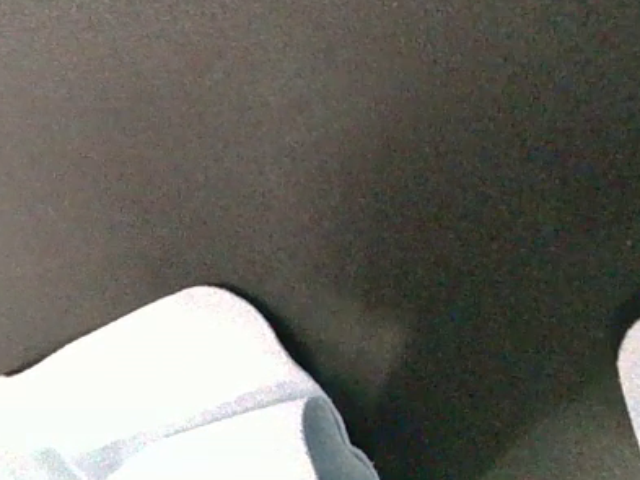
Of the point at (87, 93) and the point at (59, 344), the lower depth value goes to the point at (87, 93).
Depth-wise, of the point at (342, 412) and the point at (476, 262), the nearer is the point at (476, 262).
From the lens, the point at (249, 322) is about 0.099 metres away.
The distance between the lens and the point at (468, 274) is 0.083 metres.
The point at (313, 365) is at a depth of 0.101 metres.
The vector from the point at (476, 262) to the point at (313, 365) has a length of 0.030 metres.
